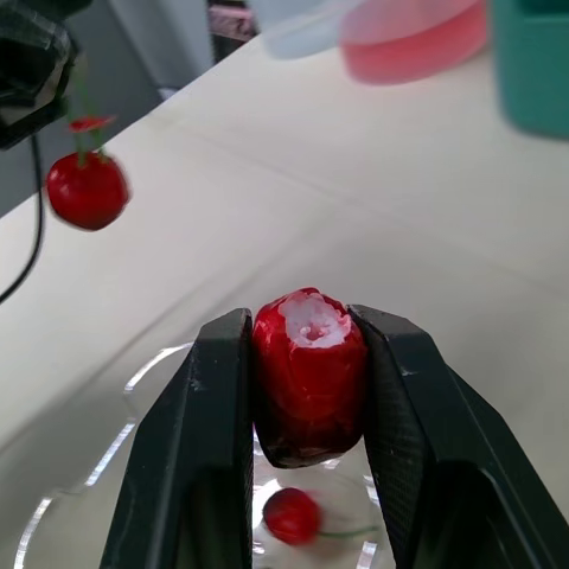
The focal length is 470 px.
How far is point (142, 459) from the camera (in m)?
0.060
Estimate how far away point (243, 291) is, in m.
0.383
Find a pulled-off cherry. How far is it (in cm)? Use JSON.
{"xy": [308, 371], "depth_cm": 7.4}
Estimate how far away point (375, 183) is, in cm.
40.8
